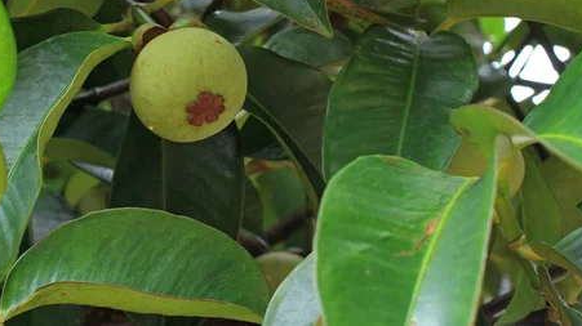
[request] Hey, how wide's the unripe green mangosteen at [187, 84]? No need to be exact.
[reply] 5 centimetres
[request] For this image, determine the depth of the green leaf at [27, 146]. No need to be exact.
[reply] 62 centimetres
